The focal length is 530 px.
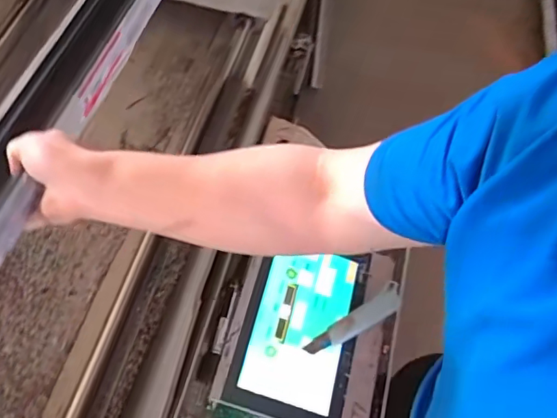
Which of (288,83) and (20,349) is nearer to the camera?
(20,349)

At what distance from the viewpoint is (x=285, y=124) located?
878mm

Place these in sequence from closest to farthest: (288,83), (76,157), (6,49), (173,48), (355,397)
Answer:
1. (76,157)
2. (355,397)
3. (6,49)
4. (173,48)
5. (288,83)

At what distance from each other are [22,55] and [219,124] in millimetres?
517

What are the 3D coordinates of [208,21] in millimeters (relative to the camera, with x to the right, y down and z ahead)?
(-195, -522, 1449)

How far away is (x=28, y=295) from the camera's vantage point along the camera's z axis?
1.146 m

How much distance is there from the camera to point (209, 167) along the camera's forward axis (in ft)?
1.597

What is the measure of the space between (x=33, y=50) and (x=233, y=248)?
3.535ft

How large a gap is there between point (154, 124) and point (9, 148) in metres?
0.917

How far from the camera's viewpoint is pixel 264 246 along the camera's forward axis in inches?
19.33

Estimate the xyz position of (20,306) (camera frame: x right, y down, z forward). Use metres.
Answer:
(-0.560, 0.210, 1.134)

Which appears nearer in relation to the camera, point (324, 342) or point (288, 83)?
point (324, 342)

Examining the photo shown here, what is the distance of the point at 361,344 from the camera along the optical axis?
2.457 feet

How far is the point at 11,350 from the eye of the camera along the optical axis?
3.620ft

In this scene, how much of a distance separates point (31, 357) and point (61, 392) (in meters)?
0.114

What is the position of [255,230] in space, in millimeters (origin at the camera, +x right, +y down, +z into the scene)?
(-21, 20, 479)

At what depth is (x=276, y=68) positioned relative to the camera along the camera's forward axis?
175.2cm

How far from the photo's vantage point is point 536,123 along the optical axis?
274 millimetres

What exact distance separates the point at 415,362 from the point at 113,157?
0.598m

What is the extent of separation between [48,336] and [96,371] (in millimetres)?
163

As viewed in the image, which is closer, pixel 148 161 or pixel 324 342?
pixel 148 161

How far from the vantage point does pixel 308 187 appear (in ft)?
1.524

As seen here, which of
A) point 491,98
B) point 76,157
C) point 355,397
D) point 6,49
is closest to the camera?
point 491,98
